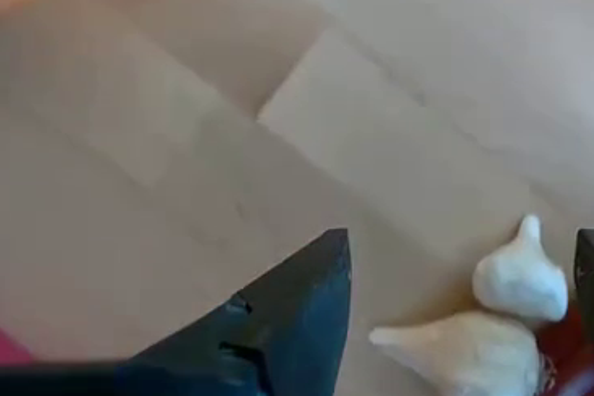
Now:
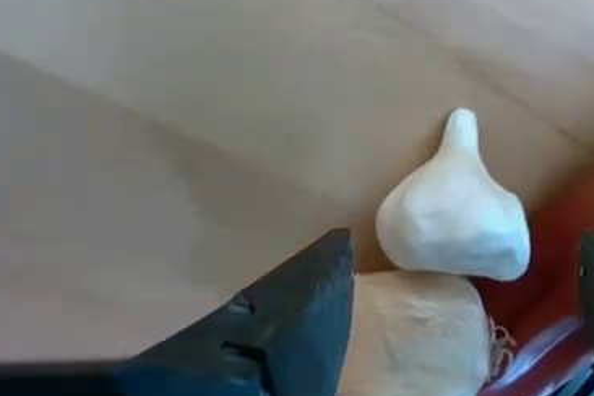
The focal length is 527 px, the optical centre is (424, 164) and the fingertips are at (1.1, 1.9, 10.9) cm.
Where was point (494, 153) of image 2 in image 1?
[550, 242]
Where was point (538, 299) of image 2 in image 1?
[576, 347]
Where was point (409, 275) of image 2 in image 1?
[491, 307]
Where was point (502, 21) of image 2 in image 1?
[559, 165]
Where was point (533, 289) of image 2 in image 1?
[572, 339]
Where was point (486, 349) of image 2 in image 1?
[536, 370]
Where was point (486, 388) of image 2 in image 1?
out of view
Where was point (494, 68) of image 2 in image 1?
[553, 192]
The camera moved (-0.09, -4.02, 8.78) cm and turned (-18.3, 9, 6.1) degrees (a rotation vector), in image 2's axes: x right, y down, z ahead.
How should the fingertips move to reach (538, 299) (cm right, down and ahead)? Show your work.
Same point in image 1: (576, 347)
Lens distortion: small
Without the rotation = (576, 347) rotated by (18.3, -9, -6.1) degrees = (492, 158)
Shift in y = 158 - 299 = -141 px
Pixels from centre = 158 - 164 = -6 px
Depth = (focal length · move down - pixels from centre · move ahead) / shift = (527 · (-4.02) - (-6) · 8.78) / (-141) = (-2118.54 - (-52.68)) / (-141) = -2065.86 / (-141) = 14.7 cm
Right of the camera = (x - centre x) · depth / focal length = (538 - 424) · 14.7 / 527 = 3.2 cm
Down from the camera = (y - centre y) · depth / focal length = (299 - 164) · 14.7 / 527 = 3.8 cm
Offset = (right, down, depth) - fingertips = (3.2, 3.8, 14.7) - (1.1, 1.9, 10.9) = (2.1, 1.9, 3.8) cm
Would the fingertips close on that exact spot? no
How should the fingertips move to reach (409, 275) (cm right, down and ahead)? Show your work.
Same point in image 1: (491, 307)
Lens distortion: small
Without the rotation = (491, 307) rotated by (18.3, -9, -6.1) degrees = (412, 132)
Shift in y = 132 - 275 = -143 px
Pixels from centre = 132 - 164 = -32 px
Depth = (focal length · move down - pixels from centre · move ahead) / shift = (527 · (-4.02) - (-32) · 8.78) / (-143) = (-2118.54 - (-280.96)) / (-143) = -1837.58 / (-143) = 12.9 cm
Right of the camera = (x - centre x) · depth / focal length = (409 - 424) · 12.9 / 527 = -0.4 cm
Down from the camera = (y - centre y) · depth / focal length = (275 - 164) · 12.9 / 527 = 2.7 cm
Offset = (right, down, depth) - fingertips = (-0.4, 2.7, 12.9) - (1.1, 1.9, 10.9) = (-1.5, 0.8, 2.0) cm
Would the fingertips close on that exact spot? no
